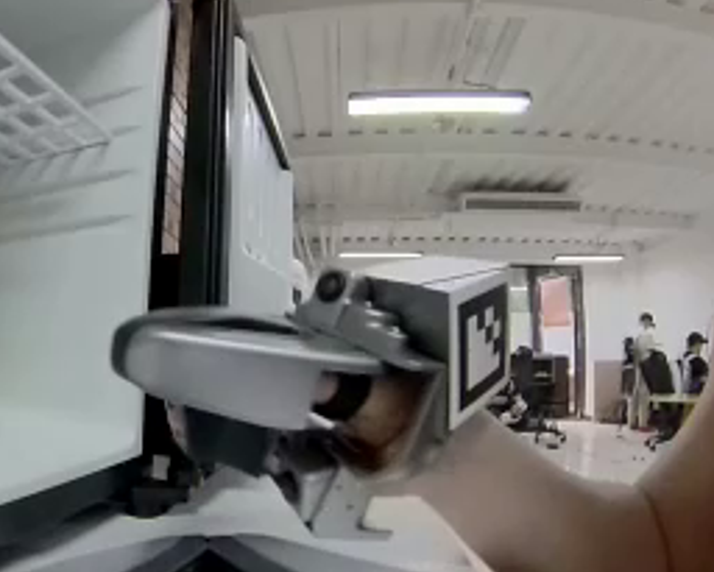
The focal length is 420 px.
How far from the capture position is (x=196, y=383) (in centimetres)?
12.2

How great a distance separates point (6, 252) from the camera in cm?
29.0

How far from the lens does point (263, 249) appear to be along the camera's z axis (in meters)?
0.506

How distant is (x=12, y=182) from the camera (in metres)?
0.302

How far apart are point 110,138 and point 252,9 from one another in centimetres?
241.1

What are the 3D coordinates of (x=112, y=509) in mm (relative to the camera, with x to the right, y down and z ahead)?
(-169, 168, 247)

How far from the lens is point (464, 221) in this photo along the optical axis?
15.340 feet

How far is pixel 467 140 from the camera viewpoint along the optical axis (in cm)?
384.5

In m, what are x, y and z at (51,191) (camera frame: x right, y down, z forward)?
(-0.262, -0.093, 0.304)

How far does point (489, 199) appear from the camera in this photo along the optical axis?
15.474 ft

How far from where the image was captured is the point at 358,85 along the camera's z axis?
306.0 cm

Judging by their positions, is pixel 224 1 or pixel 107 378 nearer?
pixel 107 378

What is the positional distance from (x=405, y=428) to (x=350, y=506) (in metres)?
0.050

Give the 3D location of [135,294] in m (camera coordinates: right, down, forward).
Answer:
(-0.167, 0.004, 0.292)

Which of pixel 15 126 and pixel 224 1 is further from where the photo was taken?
pixel 224 1

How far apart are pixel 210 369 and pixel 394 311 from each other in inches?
3.57

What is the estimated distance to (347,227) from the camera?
4465 millimetres

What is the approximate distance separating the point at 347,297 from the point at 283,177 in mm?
534

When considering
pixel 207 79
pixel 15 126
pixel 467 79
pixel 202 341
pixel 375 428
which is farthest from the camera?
pixel 467 79

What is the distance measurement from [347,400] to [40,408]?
0.893 ft

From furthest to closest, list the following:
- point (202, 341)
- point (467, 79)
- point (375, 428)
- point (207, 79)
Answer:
point (467, 79)
point (207, 79)
point (375, 428)
point (202, 341)

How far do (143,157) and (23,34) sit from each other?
196mm

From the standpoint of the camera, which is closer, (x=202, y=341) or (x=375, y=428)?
(x=202, y=341)
